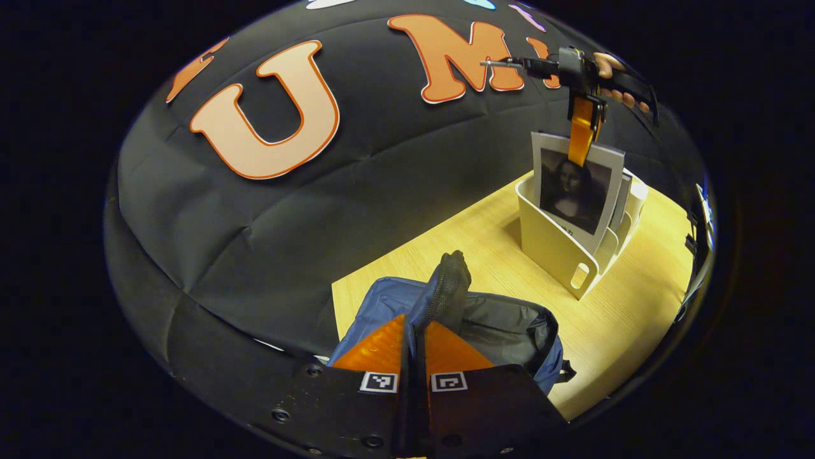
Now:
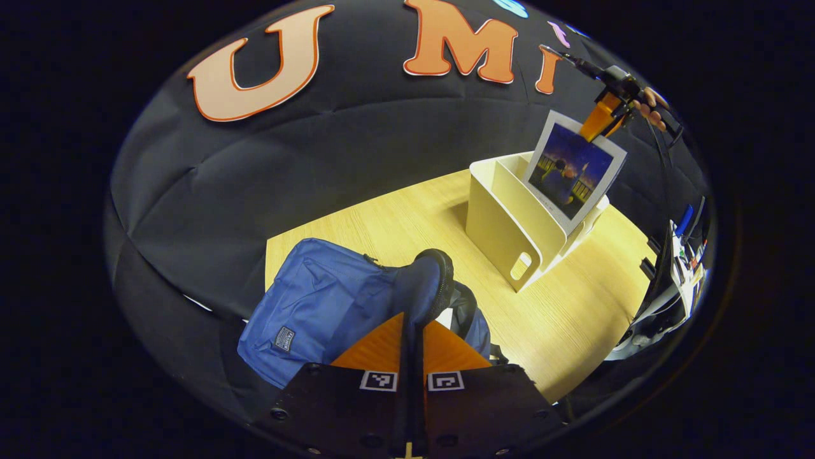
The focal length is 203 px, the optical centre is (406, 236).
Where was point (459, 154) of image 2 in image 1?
[499, 171]
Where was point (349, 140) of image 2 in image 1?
[393, 180]
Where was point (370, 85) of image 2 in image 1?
[398, 123]
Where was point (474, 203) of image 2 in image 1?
[525, 218]
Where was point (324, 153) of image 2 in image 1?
[373, 196]
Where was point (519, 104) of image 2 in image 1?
[538, 106]
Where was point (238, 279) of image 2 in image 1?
[307, 321]
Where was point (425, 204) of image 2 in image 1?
[478, 228]
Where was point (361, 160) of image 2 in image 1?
[410, 196]
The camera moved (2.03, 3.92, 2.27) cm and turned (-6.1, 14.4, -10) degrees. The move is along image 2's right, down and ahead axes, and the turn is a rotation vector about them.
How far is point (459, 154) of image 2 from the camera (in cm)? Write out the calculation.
In image 1: (499, 171)
Lens distortion: too large to triangulate
Depth: about 60.0 cm
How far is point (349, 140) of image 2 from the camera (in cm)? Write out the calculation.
In image 1: (393, 180)
Lens distortion: too large to triangulate
Depth: about 42.1 cm
